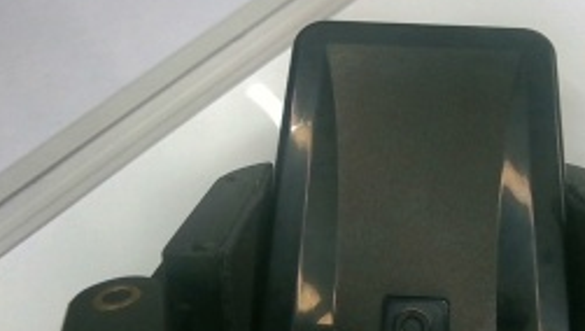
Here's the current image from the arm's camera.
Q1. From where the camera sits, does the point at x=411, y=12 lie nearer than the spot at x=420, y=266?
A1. no

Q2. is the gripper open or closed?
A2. can't tell from this view

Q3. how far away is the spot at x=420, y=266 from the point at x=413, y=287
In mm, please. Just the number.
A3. 3

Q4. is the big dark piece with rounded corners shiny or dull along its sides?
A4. its sides are shiny, with bright reflections on them.

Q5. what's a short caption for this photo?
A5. dark, glossy-edged device over a white surface

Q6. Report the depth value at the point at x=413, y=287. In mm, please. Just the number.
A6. 72

